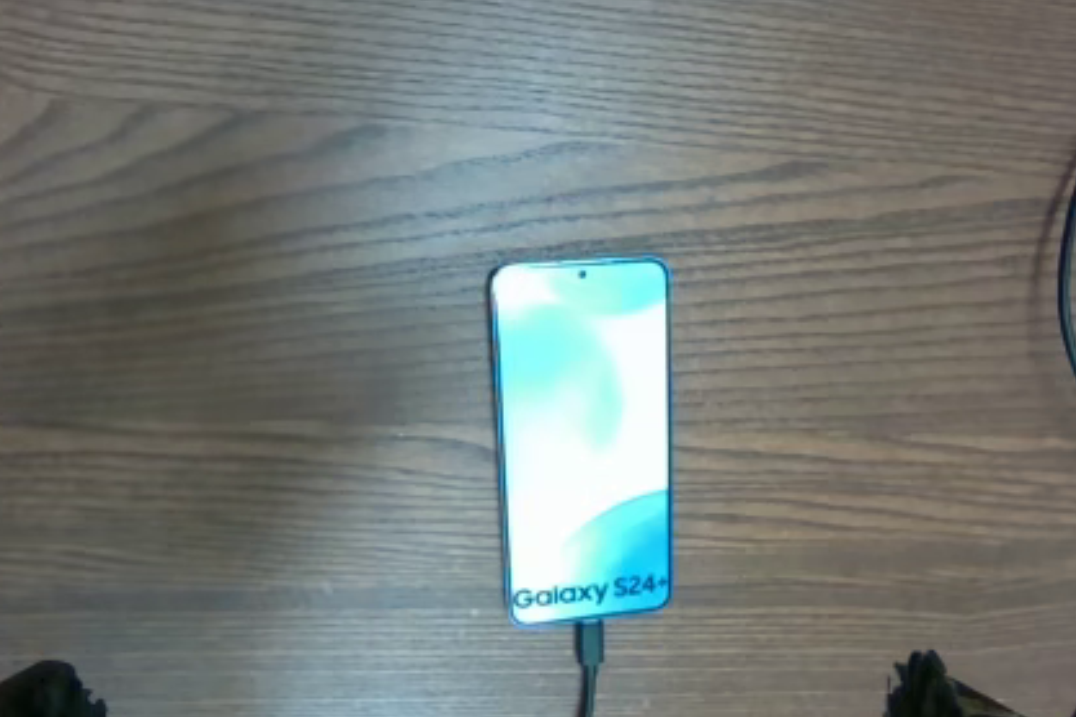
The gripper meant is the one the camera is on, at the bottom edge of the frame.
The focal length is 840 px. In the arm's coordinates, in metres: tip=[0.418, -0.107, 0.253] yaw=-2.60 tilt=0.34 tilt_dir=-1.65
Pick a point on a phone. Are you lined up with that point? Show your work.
Phone: at (581, 310)
Spot straight below the gripper: (373, 382)
Offset right in the image ≈ 0.084 m
Offset up in the image ≈ 0.030 m
Image right, in the arm's axes = (cos(yaw), sin(yaw)) = (cos(-2.60), sin(-2.60)) = (-0.857, -0.516)
Image up, in the arm's axes = (-sin(yaw), cos(yaw)) = (0.516, -0.857)
Move = offset right · image right + offset up · image up = 0.084 · (-0.857, -0.516) + 0.030 · (0.516, -0.857) = (-0.057, -0.069) m
Target = tip + move = (0.418, -0.107) + (-0.057, -0.069) = (0.361, -0.176) m
Length of the move = √((-0.057)² + (-0.069)²) = 0.089 m
Lined up (within 0.02 m)? 0.089 ≥ 0.02, so no
